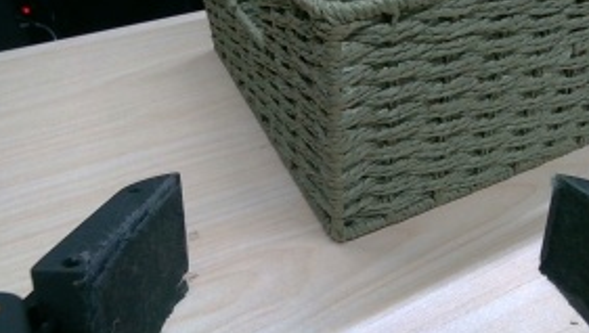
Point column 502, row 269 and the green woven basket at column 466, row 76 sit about 94 mm from each other.
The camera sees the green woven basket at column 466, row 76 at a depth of 204 mm.
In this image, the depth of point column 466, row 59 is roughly 199 mm.
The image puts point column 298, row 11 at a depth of 189 mm.
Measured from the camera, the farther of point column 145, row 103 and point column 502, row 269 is point column 145, row 103.
